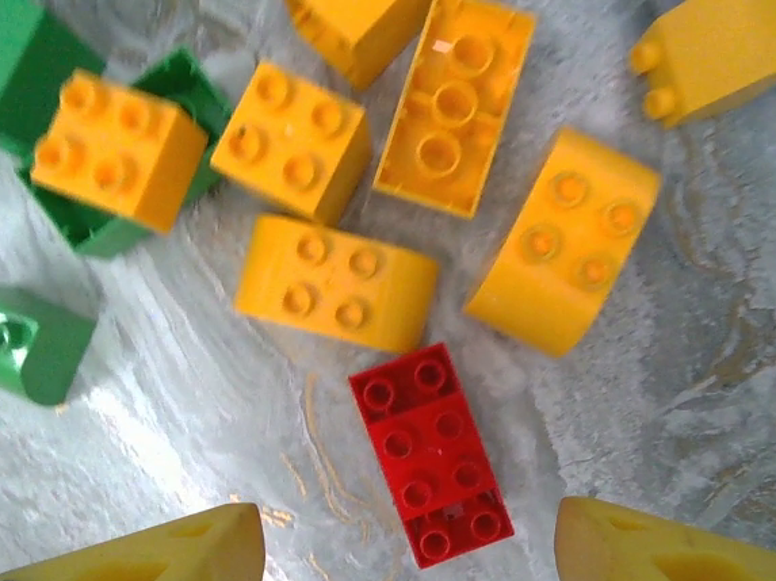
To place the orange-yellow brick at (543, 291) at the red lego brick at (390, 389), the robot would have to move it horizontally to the left in the image.
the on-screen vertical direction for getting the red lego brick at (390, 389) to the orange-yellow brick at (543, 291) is up
